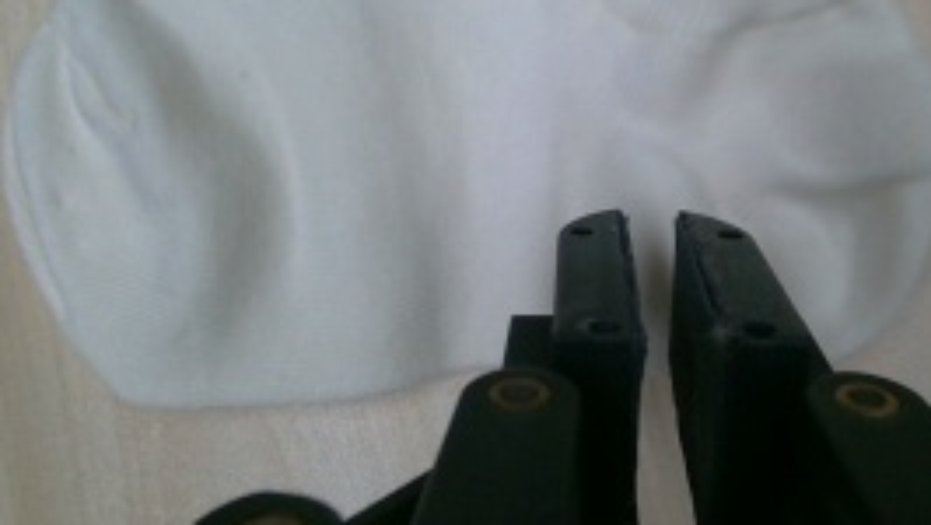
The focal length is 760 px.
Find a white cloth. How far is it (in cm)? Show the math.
Position in the image: (369, 71)
Endpoints: (9, 156), (929, 76)
Size in pixels = √((929 − 9)² + (156 − 76)²) = 923 px
True size ≈ 15.9 cm
Distance = focal length × true size ÷ size in pixels = 760 × 15.9 ÷ 923 = 13.1 cm
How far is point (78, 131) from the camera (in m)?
0.130
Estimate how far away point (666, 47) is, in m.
0.130
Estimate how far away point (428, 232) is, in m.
0.130
